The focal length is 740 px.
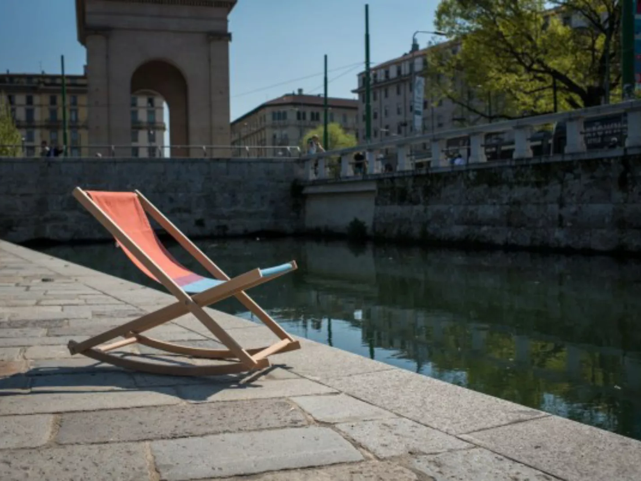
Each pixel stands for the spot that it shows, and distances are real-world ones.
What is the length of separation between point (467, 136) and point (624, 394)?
16019 millimetres

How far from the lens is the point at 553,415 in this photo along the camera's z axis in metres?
3.34

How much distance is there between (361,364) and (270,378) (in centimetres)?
64

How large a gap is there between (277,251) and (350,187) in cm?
527

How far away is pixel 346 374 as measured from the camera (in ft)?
14.0

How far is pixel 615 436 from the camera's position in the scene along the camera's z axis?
3.01 m

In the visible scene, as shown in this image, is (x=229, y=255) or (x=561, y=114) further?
(x=229, y=255)

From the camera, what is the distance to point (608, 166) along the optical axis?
14.8m

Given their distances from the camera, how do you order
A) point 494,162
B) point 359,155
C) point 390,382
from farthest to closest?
1. point 359,155
2. point 494,162
3. point 390,382

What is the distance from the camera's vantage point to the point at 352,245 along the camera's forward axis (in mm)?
22800

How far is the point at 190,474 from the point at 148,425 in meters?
0.69

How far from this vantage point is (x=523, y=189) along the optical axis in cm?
1714

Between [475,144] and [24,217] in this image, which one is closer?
[475,144]

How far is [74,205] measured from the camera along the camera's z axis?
28.7 m

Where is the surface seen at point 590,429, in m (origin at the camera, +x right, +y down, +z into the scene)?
(1.14, 0.80, 3.11)

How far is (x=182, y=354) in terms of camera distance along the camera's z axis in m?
4.82

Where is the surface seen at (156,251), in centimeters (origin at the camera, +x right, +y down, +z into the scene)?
(-103, 7, 462)

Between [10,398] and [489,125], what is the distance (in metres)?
15.7

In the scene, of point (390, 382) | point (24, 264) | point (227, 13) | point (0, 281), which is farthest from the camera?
point (227, 13)

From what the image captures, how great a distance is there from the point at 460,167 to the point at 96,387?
16.4 metres

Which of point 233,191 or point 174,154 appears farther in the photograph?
point 174,154

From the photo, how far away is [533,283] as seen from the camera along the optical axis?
10.9 meters

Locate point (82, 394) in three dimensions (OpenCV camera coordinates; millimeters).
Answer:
(-1220, 789, 3758)
